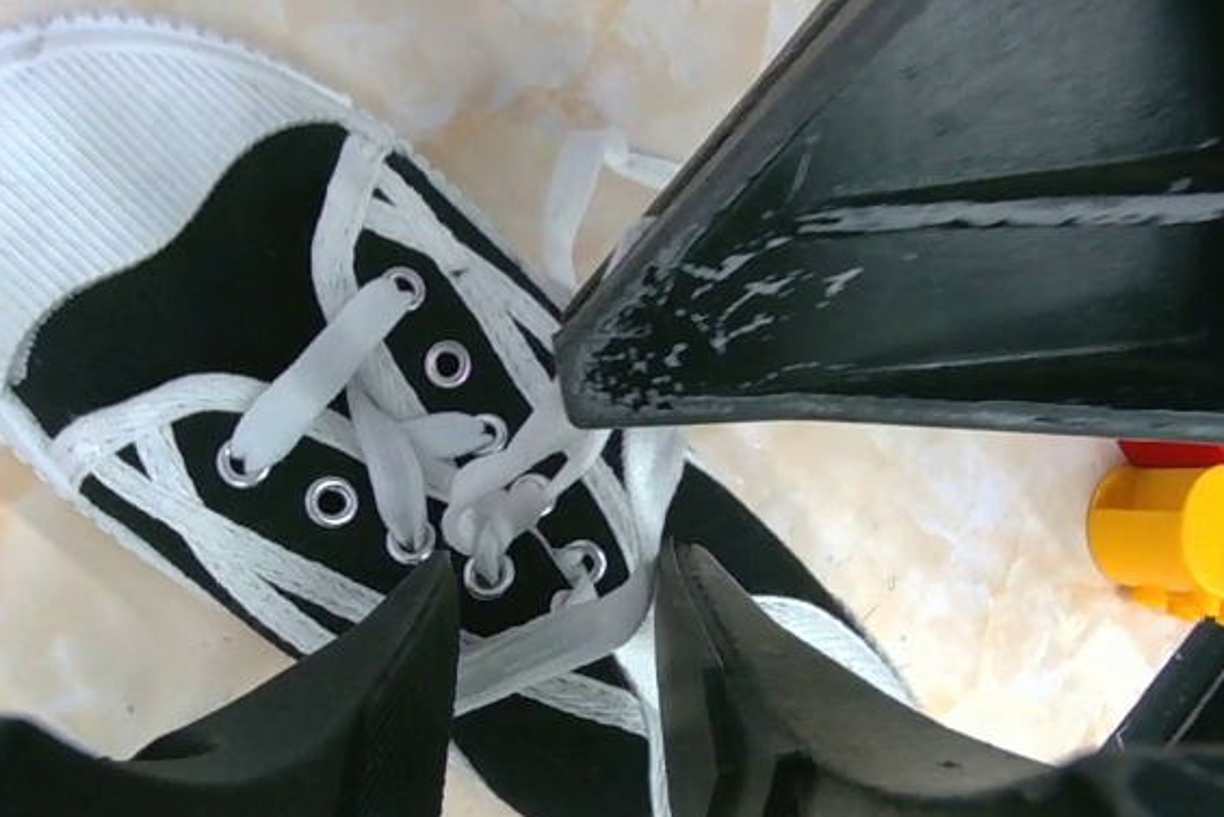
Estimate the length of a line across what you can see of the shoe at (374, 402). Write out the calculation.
Actual size ≈ 8.3 cm
Edges: (212, 597), (503, 248)
Size in pixels = sqrt((503 - 212)^2 + (597 - 248)^2) = 454 px
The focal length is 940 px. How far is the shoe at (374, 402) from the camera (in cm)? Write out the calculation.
Depth = focal length * actual size / size in pixels = 940 * 8.3 / 454 = 17.2 cm
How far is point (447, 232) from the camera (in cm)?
17.5
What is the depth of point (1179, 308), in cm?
10.1
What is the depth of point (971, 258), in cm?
10.2
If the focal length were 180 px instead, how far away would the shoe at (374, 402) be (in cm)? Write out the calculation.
Depth = focal length * actual size / size in pixels = 180 * 8.3 / 454 = 3.3 cm
